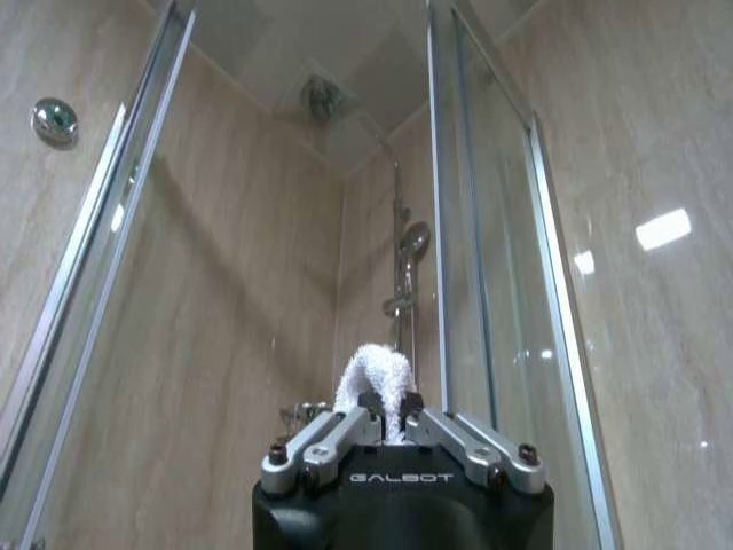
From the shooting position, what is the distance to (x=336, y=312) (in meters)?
1.562

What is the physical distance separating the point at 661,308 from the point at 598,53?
1.912 feet

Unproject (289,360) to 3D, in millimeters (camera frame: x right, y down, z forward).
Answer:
(-287, 213, 1350)

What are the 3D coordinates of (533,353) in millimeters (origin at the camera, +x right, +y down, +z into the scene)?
(364, 119, 820)

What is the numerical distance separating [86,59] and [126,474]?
0.899 metres

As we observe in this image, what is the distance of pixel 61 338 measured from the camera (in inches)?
21.48

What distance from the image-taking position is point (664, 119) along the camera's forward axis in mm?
859

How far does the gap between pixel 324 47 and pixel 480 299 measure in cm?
102.4

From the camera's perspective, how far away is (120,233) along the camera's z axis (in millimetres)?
595

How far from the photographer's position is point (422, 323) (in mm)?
1216

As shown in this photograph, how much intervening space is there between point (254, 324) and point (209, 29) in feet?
2.621

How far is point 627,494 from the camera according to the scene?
71.4 centimetres

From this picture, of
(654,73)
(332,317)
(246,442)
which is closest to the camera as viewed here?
(654,73)

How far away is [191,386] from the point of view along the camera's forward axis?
108.7 cm

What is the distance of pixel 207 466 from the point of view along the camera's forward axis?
3.497 ft

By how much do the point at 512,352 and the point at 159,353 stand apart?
36.59 inches

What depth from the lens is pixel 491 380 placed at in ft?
2.031

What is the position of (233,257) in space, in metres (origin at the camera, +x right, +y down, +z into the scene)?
(-0.467, -0.064, 1.284)

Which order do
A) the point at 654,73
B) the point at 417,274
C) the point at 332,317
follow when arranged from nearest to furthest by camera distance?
the point at 654,73
the point at 417,274
the point at 332,317

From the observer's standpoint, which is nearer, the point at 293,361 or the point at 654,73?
the point at 654,73

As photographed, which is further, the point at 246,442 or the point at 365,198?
the point at 365,198

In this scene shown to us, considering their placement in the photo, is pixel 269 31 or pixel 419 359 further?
pixel 269 31

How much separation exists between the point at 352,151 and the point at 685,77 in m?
1.162
